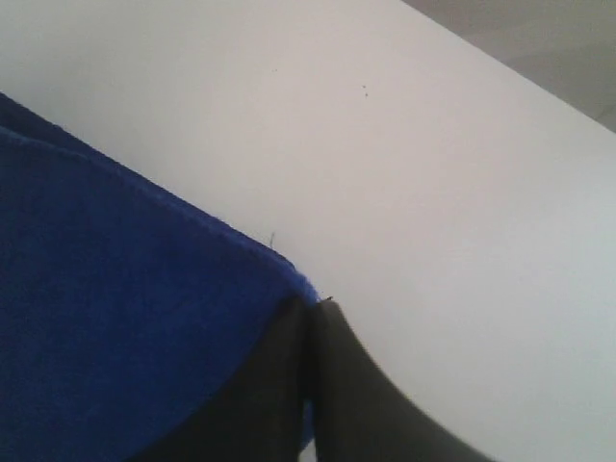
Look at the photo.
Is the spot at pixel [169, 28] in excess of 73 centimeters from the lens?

No

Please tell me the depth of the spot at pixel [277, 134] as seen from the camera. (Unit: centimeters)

Approximately 29.6 centimeters.

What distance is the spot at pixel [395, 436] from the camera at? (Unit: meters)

Depth: 0.064 meters.

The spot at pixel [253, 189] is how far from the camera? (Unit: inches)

11.0 inches, roughly.

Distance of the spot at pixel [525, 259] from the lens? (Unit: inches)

The depth is 12.3 inches.

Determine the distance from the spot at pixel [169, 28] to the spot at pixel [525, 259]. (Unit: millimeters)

My estimate is 272 millimeters.

